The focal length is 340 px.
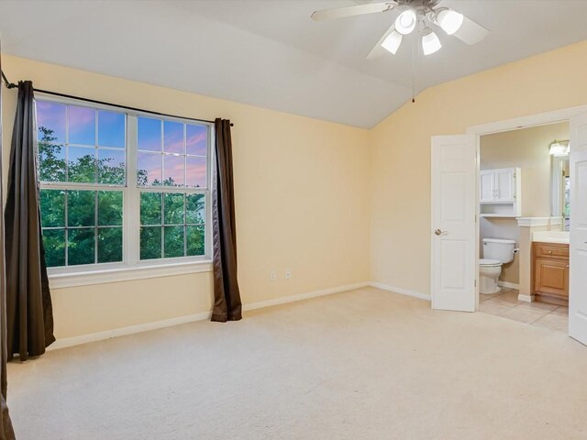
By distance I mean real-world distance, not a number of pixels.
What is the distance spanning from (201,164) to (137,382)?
2.35 meters

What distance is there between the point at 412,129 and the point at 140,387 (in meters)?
4.36

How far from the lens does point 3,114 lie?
2.77 m

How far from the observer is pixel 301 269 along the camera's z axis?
4.62 meters

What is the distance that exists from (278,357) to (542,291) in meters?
3.76

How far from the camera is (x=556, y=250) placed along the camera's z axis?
14.2ft

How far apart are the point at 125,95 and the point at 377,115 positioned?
3323 mm

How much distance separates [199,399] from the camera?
2223 mm

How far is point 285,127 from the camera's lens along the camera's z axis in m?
4.42

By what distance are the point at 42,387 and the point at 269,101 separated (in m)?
3.45

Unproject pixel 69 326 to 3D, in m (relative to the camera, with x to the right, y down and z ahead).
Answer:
(-2.01, 0.96, 3.05)

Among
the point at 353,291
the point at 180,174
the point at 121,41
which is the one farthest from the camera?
the point at 353,291

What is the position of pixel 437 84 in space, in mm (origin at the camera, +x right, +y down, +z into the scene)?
(1857, -1750, 4406)

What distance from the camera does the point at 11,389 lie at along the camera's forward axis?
232 cm

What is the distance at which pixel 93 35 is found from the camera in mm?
2783

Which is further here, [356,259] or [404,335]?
[356,259]

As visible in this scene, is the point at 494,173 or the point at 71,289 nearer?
the point at 71,289

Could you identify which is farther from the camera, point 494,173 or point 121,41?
point 494,173

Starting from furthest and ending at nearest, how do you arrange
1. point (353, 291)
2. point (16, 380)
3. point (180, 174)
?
point (353, 291) > point (180, 174) > point (16, 380)

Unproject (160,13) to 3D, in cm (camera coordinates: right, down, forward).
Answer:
(-107, -166, 274)

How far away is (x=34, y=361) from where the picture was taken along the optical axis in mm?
2734

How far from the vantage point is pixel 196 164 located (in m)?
3.90

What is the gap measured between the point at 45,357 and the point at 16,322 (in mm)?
368
